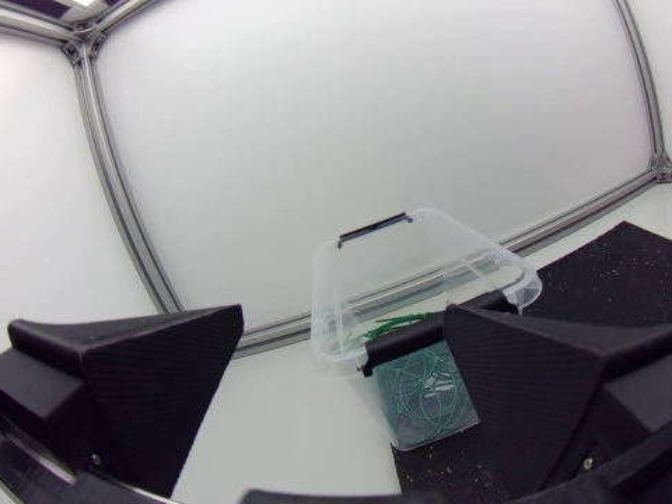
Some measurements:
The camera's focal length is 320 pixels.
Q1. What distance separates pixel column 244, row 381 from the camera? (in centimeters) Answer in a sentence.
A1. From the viewpoint of this photo, pixel column 244, row 381 is 54 centimeters away.

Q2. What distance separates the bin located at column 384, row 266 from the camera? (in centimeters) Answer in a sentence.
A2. From the viewpoint of this photo, the bin located at column 384, row 266 is 51 centimeters away.

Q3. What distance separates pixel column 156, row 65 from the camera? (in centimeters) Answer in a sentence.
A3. From the viewpoint of this photo, pixel column 156, row 65 is 47 centimeters away.

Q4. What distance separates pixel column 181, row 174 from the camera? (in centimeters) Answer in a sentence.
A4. From the viewpoint of this photo, pixel column 181, row 174 is 54 centimeters away.

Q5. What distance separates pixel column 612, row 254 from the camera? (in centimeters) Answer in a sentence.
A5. From the viewpoint of this photo, pixel column 612, row 254 is 41 centimeters away.

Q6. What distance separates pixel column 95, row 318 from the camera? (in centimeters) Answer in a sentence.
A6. From the viewpoint of this photo, pixel column 95, row 318 is 40 centimeters away.

